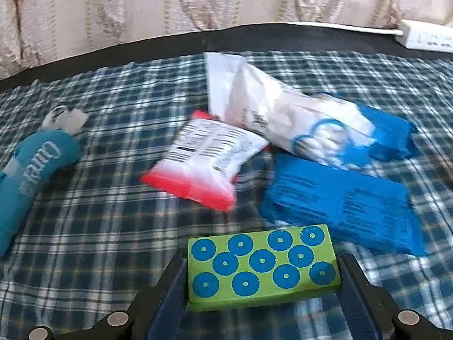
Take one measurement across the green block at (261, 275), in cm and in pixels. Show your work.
Actual size ≈ 3.0 cm
Opposite edges: (257, 231), (265, 305)
Size in the image = √((265 - 257)² + (305 - 231)²) = 74 px
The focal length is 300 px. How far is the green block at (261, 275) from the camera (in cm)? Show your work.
Depth = focal length × actual size / size in the image = 300 × 3.0 / 74 = 12.2 cm
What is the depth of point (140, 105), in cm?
26.0
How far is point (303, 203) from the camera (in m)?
0.16
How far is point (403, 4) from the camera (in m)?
0.39
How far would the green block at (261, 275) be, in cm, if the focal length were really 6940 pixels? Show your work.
Depth = focal length × actual size / size in the image = 6940 × 3.0 / 74 = 281.4 cm
